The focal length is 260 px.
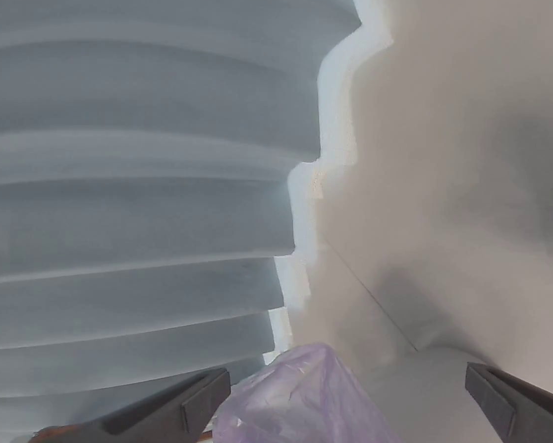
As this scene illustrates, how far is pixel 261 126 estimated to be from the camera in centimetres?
38.1

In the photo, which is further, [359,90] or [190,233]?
[190,233]

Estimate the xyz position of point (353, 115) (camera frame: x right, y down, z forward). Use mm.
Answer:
(111, -167, 374)

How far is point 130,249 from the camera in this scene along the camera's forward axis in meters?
0.40

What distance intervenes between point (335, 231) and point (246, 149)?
0.20 metres

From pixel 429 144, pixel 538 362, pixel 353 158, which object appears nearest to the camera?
pixel 538 362

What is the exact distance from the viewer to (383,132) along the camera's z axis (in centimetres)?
31.6

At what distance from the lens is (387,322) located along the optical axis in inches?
12.55

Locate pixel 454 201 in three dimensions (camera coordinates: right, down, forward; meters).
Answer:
(0.180, -0.025, 0.221)

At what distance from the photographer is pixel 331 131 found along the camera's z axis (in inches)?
16.87

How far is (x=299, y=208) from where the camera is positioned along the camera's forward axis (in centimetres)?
53.0

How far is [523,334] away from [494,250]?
86 millimetres

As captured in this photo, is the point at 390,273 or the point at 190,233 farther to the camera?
the point at 190,233

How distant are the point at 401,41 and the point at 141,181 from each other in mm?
446

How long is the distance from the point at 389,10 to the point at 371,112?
156 mm

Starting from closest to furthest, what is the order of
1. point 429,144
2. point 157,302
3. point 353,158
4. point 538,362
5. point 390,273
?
point 538,362 < point 429,144 < point 390,273 < point 353,158 < point 157,302

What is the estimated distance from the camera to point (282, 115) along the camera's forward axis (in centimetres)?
39.0

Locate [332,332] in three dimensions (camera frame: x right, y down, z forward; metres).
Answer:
(0.102, 0.214, 0.461)

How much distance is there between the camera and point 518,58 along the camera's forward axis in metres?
0.14

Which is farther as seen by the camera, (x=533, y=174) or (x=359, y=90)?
(x=359, y=90)

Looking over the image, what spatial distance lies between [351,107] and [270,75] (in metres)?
0.14

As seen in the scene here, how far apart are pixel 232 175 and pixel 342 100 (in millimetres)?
235

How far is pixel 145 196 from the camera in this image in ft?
1.40
